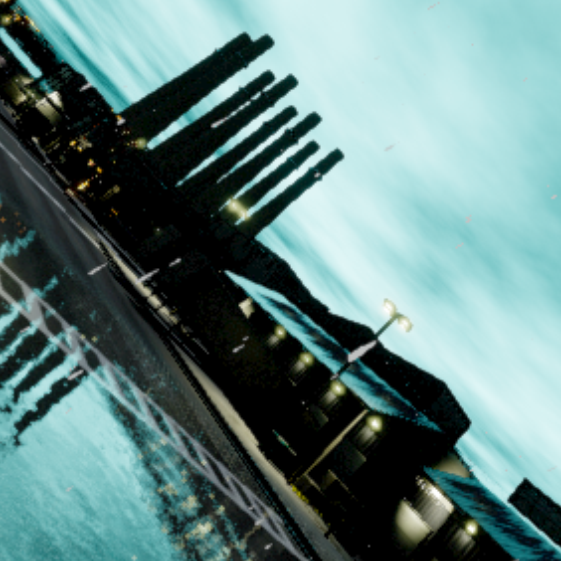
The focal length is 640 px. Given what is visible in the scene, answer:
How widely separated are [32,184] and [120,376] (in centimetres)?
2837

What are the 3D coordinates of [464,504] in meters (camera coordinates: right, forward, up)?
(10.83, 37.41, -12.38)

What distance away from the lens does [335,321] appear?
53.7 m

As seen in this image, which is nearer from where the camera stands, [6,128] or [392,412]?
[392,412]

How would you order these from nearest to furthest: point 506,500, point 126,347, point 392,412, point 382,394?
point 126,347 → point 392,412 → point 382,394 → point 506,500

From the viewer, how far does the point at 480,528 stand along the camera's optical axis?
115 ft

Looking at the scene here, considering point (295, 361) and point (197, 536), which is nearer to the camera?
point (197, 536)

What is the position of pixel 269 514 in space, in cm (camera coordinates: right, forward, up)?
(1, 2353, -754)

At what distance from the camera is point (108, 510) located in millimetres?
10861

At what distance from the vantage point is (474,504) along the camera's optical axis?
38.3 m

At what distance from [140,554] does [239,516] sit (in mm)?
8699

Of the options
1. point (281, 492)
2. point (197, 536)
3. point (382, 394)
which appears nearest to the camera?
point (197, 536)

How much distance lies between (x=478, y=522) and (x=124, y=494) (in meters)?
28.8

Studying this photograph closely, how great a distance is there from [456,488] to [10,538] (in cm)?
3586

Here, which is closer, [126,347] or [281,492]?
[126,347]

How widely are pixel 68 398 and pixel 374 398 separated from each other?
2819 centimetres

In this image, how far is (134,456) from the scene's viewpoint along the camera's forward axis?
568 inches

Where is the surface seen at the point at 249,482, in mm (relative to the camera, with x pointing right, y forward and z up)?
(-713, 25228, -6960)

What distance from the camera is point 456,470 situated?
42.3m

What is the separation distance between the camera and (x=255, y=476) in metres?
27.2

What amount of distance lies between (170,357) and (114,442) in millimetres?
20995

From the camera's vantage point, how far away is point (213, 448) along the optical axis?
24.1 meters

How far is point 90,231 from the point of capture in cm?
5691
